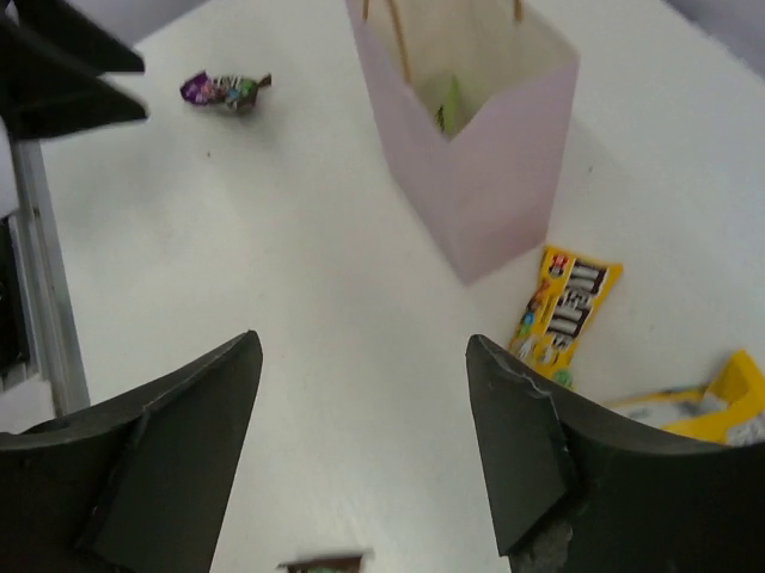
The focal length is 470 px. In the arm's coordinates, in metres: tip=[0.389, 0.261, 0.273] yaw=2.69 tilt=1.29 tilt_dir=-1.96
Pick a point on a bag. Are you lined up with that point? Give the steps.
Bag: at (442, 54)
Spot straight below the gripper: (441, 433)
Gap right in the picture ≈ 0.026 m
Gap up in the picture ≈ 0.267 m
Picture right, in the arm's axes = (cos(yaw), sin(yaw)) = (cos(2.69), sin(2.69)) = (-0.900, 0.436)
Picture up, in the arm's axes = (-sin(yaw), cos(yaw)) = (-0.436, -0.900)
Move = gap right × picture right + gap up × picture up = 0.026 × (-0.900, 0.436) + 0.267 × (-0.436, -0.900) = (-0.140, -0.229) m
New position = tip + move = (0.389, 0.261) + (-0.140, -0.229) = (0.249, 0.032) m
Distance to move = √((-0.140)² + (-0.229)²) = 0.268 m
Lined up (within 0.02 m)? 0.268 ≥ 0.02, so no
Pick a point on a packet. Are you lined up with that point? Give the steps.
Packet: at (575, 281)
Spot straight below the gripper: (441, 433)
Gap right in the picture ≈ 0.115 m
Gap up in the picture ≈ 0.111 m
Picture right, in the arm's axes = (cos(yaw), sin(yaw)) = (cos(2.69), sin(2.69)) = (-0.900, 0.436)
Picture up, in the arm's axes = (-sin(yaw), cos(yaw)) = (-0.436, -0.900)
Move = gap right × picture right + gap up × picture up = 0.115 × (-0.900, 0.436) + 0.111 × (-0.436, -0.900) = (-0.152, -0.050) m
New position = tip + move = (0.389, 0.261) + (-0.152, -0.050) = (0.237, 0.211) m
Distance to move = √((-0.152)² + (-0.050)²) = 0.160 m
Lined up (within 0.02 m)? 0.160 ≥ 0.02, so no
